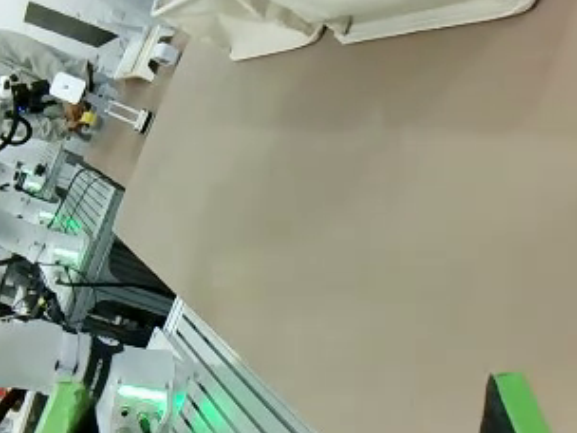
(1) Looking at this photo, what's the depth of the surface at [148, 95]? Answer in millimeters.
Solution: 2043 mm
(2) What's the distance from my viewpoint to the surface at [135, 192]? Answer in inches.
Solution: 45.7 in
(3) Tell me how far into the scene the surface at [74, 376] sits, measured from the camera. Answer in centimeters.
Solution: 98.1 cm
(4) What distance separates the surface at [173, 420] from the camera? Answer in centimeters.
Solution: 102.3 cm
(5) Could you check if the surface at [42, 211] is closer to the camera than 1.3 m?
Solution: No
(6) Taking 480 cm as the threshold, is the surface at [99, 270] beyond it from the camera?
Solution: No
